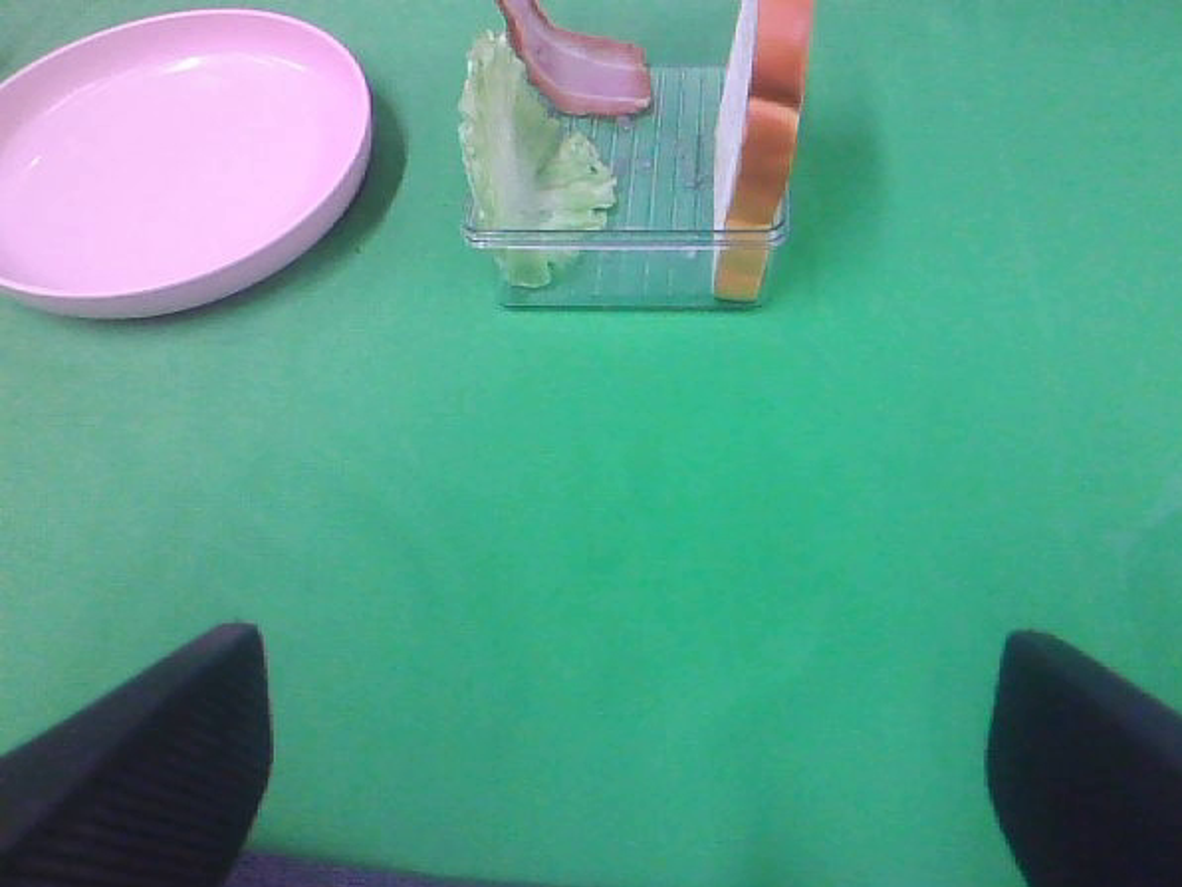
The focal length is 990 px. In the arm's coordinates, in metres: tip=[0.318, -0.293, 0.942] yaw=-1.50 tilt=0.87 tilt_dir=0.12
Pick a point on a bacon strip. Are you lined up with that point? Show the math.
Bacon strip: pixel (588, 74)
Where the gripper would land if lowered straight down: (657, 871)
Error right in the picture ~ -0.027 m
Error up in the picture ~ 0.359 m
Picture right, in the arm's axes = (cos(yaw), sin(yaw)) = (cos(-1.50), sin(-1.50)) = (0.071, -0.997)
Picture up, in the arm's axes = (-sin(yaw), cos(yaw)) = (0.997, 0.071)
Move = error right * picture right + error up * picture up = -0.027 * (0.071, -0.997) + 0.359 * (0.997, 0.071) = (0.356, 0.052) m
New position = tip + move = (0.318, -0.293) + (0.356, 0.052) = (0.674, -0.241) m
Length of the move = sqrt(0.356**2 + 0.052**2) = 0.360 m
Lined up (within 0.02 m)? 0.360 >= 0.02, so no
